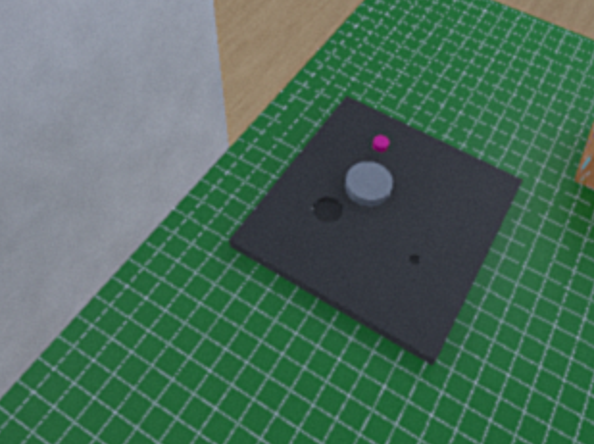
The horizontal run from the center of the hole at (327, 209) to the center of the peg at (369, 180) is 4.7 cm.
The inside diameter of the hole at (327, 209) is 2.8 cm.
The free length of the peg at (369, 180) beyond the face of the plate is 1.1 cm.
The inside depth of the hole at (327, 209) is 0.7 cm.
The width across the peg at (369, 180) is 4.3 cm.
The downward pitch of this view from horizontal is 59°.
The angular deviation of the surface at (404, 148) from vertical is 90°.
